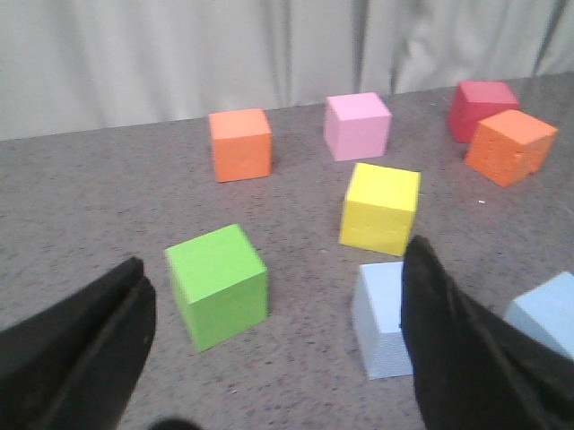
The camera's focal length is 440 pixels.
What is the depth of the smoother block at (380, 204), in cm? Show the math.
Real size ≈ 8.2 cm
Edge pixels: (371, 249), (388, 167)
Size in pixels = √((388 - 371)² + (249 - 167)²) = 84 px
Depth = focal length × real size / size in pixels = 440 × 8.2 / 84 = 43.0 cm
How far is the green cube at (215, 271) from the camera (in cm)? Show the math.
Real size ≈ 8.3 cm
Edge pixels: (200, 237), (241, 330)
Size in pixels = √((241 - 200)² + (330 - 237)²) = 102 px
Depth = focal length × real size / size in pixels = 440 × 8.3 / 102 = 35.8 cm
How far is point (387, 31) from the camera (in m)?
0.617
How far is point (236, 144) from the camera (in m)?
0.485
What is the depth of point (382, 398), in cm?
32.0
